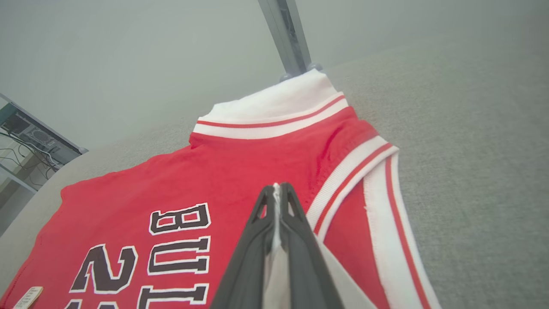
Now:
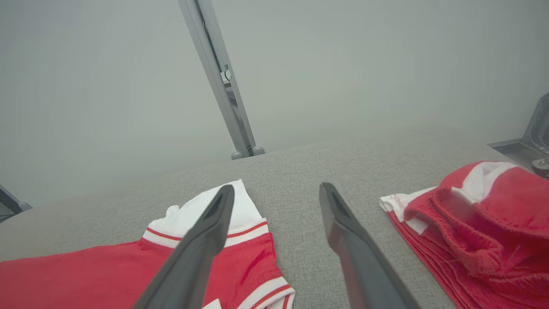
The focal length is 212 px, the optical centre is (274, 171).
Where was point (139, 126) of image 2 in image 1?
[170, 51]
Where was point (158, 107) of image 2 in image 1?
[186, 19]
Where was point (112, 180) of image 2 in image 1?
[157, 119]
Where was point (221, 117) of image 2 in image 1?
[265, 24]
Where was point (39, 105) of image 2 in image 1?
[63, 40]
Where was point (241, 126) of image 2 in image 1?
[293, 34]
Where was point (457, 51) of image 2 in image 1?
out of view
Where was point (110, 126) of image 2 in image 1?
[140, 55]
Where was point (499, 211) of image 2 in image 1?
out of view
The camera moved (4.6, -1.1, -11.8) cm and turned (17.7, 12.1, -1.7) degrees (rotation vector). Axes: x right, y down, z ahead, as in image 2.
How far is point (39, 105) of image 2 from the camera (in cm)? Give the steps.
Same point in image 1: (63, 40)
Lens distortion: too large to triangulate
Estimated depth: about 62.6 cm
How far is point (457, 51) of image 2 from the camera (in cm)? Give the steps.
Same point in image 1: out of view, so can't triangulate
Estimated depth: about 55.3 cm
